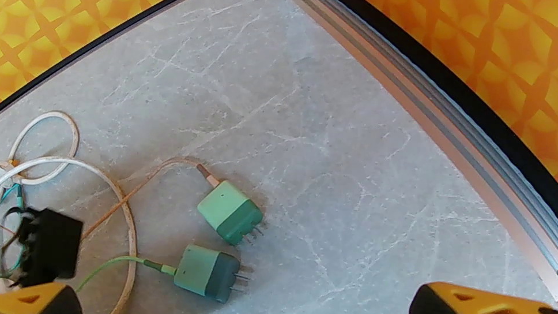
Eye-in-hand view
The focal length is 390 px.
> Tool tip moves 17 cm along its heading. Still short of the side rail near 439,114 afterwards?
yep
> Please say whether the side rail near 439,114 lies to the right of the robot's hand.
yep
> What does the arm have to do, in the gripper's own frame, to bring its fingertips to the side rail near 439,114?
right: 21.5 cm / down: 9.3 cm / forward: 27.1 cm
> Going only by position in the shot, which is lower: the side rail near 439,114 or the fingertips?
the fingertips
